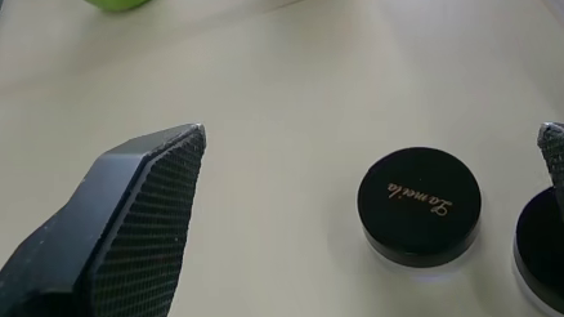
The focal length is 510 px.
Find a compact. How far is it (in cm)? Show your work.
Pixel: (420, 197)
Edge pixels: (358, 207), (480, 207)
Apparent span = 480 − 358 = 122 px
Real span ≈ 5.1 cm
Distance from the camera = focal length × real span / apparent span = 510 × 5.1 / 122 = 21.3 cm
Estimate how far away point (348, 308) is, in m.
0.213
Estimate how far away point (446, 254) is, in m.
0.204
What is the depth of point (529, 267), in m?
0.194
